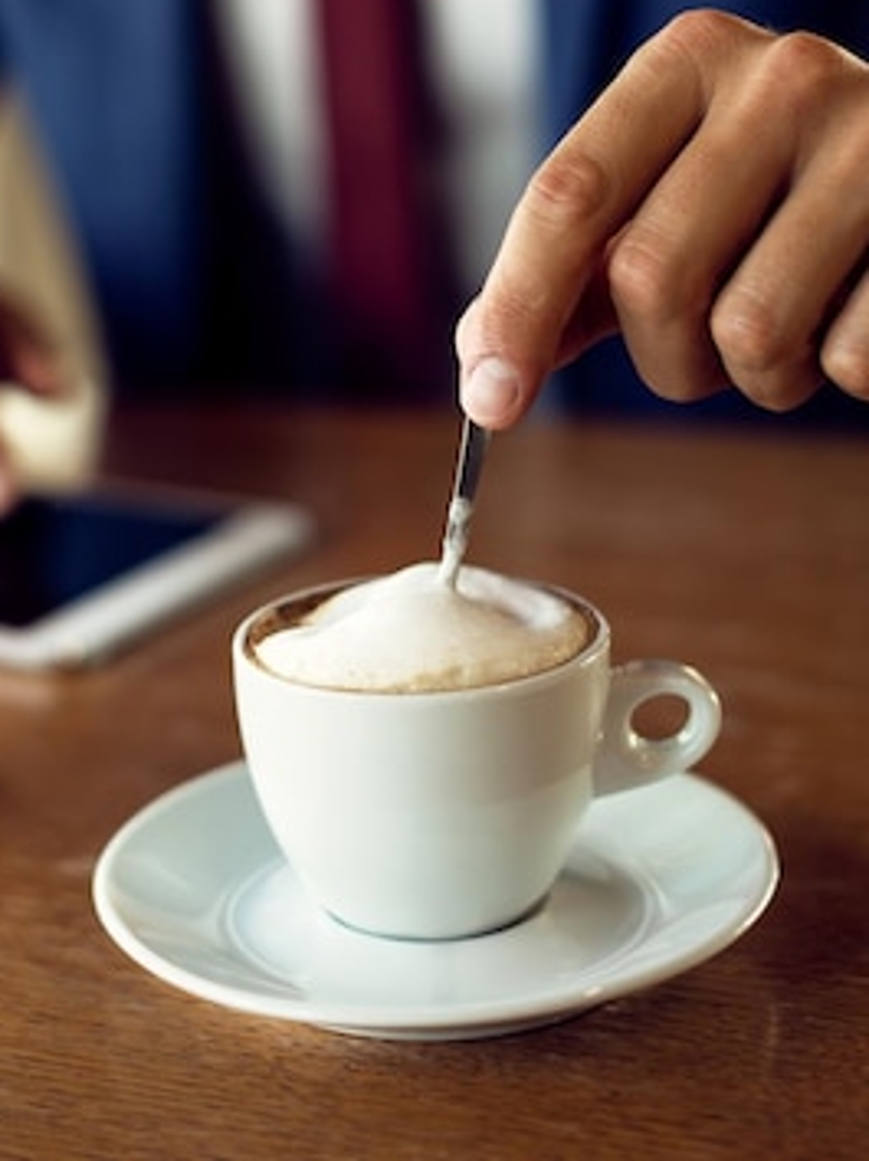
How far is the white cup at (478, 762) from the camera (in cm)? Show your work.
Edges: (238, 728), (720, 728)
Real span ≈ 12.7 cm
Span in pixels = 720 - 238 = 482 px
Focal length ≈ 2270 px
Distance from the camera = focal length * real span / span in pixels = 2270 * 12.7 / 482 = 59.8 cm
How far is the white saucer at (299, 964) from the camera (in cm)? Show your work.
Edges: (90, 891), (770, 904)
Real span ≈ 18.5 cm
Span in pixels = sqrt((770 - 90)^2 + (904 - 891)^2) = 680 px
Distance from the camera = focal length * real span / span in pixels = 2270 * 18.5 / 680 = 61.8 cm
